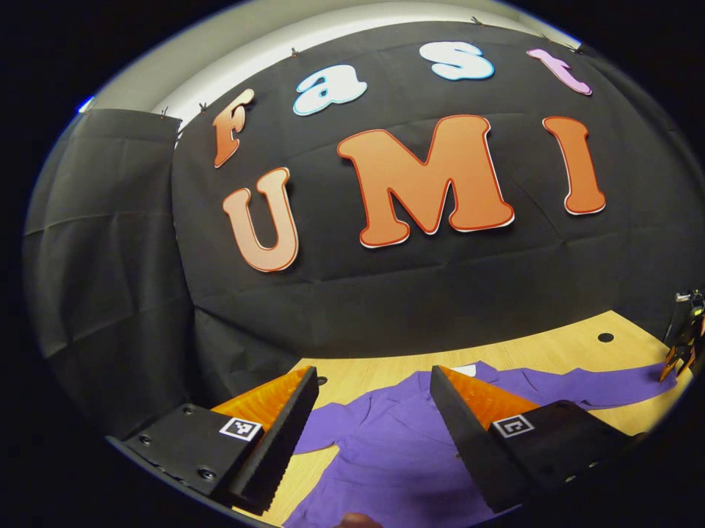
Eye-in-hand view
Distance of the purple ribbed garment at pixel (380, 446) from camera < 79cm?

yes

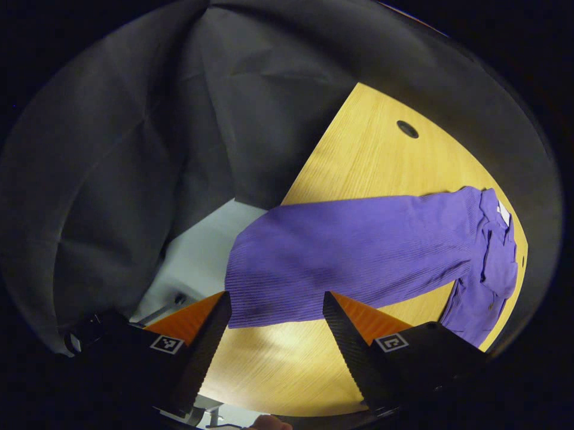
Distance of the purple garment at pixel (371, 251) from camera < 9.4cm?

no

